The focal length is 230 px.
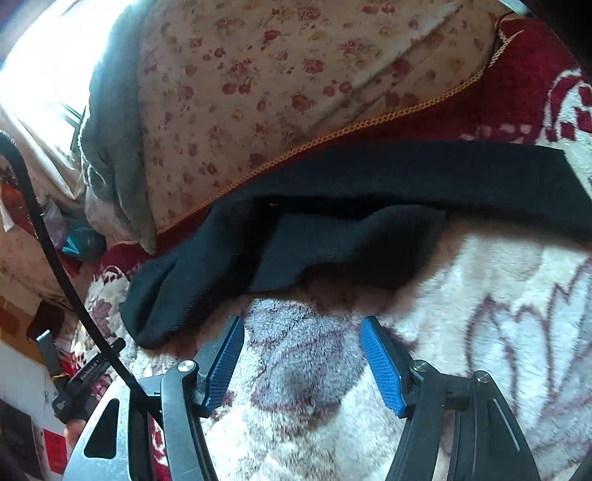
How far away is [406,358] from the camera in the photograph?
79 millimetres

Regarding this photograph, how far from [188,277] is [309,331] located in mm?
133

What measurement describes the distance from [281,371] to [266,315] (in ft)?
0.151

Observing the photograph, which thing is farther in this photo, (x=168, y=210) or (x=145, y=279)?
(x=168, y=210)

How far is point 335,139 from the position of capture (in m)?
0.279

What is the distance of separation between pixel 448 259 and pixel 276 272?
0.124 metres

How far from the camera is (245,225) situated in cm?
20.5

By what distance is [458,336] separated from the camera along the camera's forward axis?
0.091 meters

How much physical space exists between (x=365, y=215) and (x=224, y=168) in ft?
0.976

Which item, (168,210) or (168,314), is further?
(168,210)

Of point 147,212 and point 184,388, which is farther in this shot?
point 147,212

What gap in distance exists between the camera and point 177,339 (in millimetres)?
233

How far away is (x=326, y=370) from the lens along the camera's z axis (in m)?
0.120

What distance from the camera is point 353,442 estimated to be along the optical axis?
0.090m

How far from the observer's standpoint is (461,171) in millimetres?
115

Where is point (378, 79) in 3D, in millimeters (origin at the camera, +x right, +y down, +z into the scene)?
(104, -237, 211)

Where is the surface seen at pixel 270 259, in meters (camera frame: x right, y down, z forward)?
(-0.024, -0.002, 0.192)

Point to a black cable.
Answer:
(56,259)

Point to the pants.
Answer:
(333, 236)
